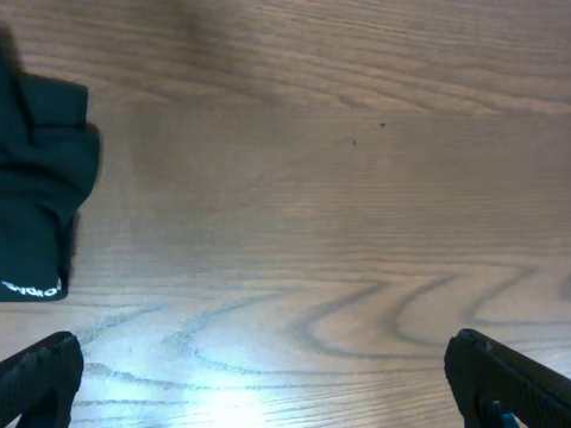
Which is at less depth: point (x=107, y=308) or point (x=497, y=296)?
point (x=107, y=308)
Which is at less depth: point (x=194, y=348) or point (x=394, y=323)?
point (x=194, y=348)
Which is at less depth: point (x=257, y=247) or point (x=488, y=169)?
point (x=257, y=247)
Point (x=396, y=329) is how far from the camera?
15.8 in
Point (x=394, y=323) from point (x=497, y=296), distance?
5.2 in
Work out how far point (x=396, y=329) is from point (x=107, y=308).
11.0 in
